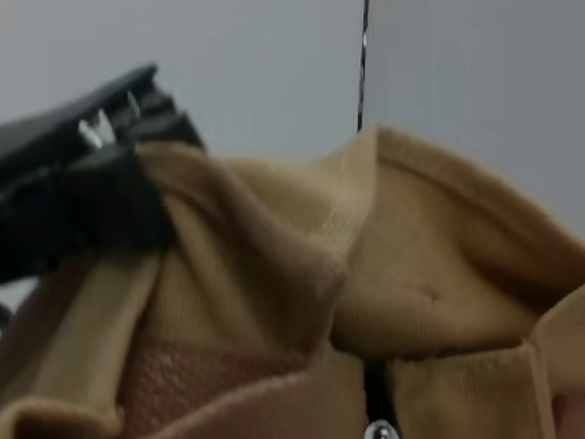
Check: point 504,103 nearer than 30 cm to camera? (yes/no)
no

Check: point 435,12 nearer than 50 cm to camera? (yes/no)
no

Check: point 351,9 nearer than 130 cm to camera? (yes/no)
yes

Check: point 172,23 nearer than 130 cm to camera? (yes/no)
yes

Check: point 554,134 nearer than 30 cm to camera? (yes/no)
no

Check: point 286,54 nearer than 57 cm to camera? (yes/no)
no

